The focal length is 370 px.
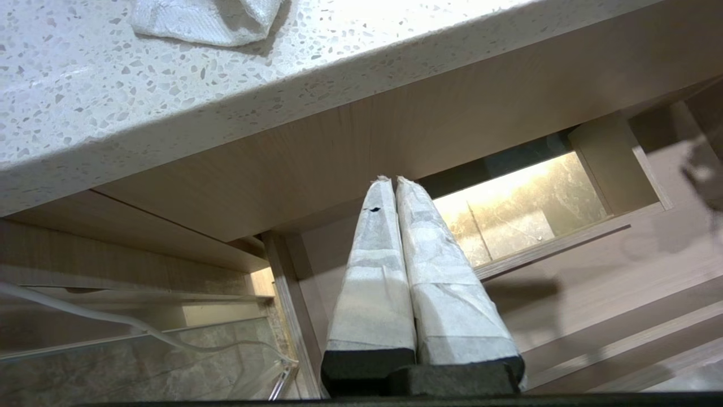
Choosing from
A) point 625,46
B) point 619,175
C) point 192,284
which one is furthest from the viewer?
point 619,175

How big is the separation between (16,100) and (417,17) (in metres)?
0.179

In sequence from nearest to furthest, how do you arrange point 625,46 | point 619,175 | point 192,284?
point 625,46 < point 192,284 < point 619,175

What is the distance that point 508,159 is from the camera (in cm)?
80.3

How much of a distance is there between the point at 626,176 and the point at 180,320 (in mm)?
793

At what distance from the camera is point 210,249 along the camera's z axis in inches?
18.59

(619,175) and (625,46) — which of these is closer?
(625,46)

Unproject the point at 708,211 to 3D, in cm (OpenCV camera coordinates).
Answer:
(70.1, -0.1, 73.2)

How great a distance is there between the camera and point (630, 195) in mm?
679

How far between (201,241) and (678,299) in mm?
826

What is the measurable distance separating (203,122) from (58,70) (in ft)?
0.214

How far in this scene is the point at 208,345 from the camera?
560 mm

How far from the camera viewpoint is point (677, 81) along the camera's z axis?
0.482m

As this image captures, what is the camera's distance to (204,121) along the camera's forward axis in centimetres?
16.2

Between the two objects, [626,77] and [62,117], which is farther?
[626,77]

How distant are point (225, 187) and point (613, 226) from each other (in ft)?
2.052

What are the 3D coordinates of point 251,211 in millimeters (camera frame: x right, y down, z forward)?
(-117, -1, 382)

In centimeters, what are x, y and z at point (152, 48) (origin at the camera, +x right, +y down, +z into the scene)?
(-9.2, -7.2, 15.7)

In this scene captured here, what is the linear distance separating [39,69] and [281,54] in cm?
10.7

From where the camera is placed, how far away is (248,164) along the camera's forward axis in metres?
0.271

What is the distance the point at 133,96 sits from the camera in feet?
0.500

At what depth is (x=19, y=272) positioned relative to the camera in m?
0.249

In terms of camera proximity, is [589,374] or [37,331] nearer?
[37,331]
